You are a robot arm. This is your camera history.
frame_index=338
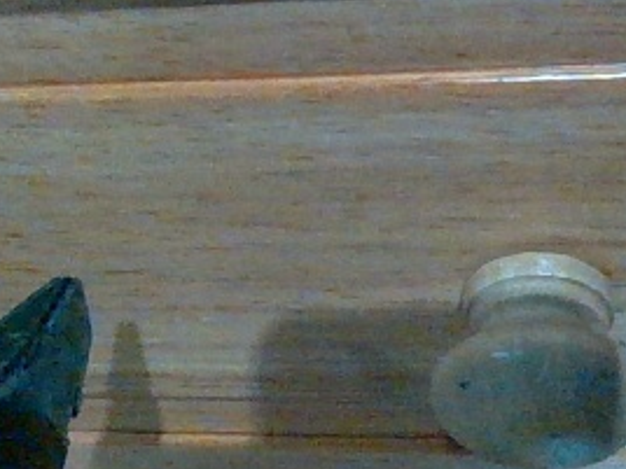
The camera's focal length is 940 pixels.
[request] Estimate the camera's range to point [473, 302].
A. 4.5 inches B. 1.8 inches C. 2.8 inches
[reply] A
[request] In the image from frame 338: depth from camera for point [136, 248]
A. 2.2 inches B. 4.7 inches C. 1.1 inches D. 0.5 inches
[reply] B
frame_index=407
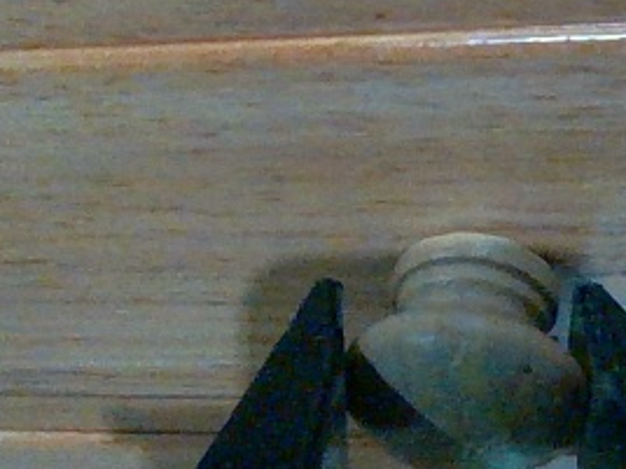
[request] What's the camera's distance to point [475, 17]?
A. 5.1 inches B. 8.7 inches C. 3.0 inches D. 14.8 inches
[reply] C
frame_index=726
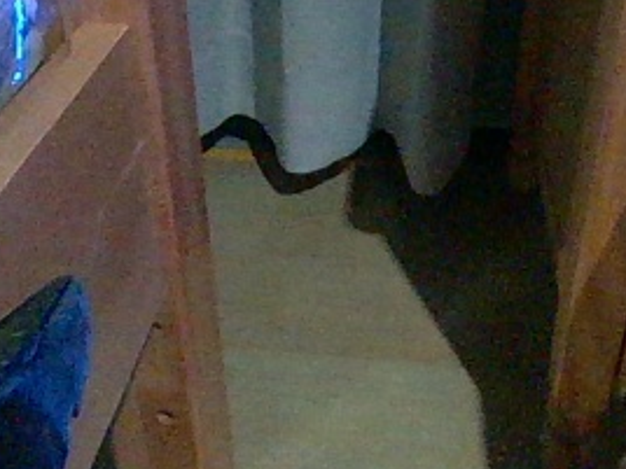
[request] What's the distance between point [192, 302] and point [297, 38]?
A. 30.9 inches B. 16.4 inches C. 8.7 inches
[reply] B
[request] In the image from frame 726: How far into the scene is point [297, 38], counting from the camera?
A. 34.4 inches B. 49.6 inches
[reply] A
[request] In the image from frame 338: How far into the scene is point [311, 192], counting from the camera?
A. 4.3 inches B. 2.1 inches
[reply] A
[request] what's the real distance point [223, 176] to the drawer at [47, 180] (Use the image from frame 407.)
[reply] 0.7 inches
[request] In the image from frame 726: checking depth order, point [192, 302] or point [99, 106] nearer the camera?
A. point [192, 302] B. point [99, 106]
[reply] B
